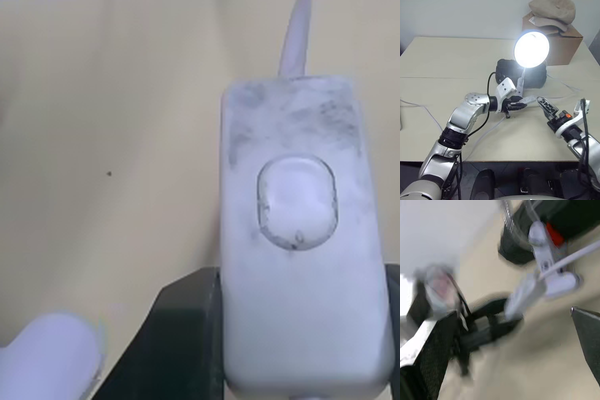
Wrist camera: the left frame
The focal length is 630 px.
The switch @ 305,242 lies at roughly 9.1 cm from the camera.
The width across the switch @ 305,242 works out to 1.2 cm.
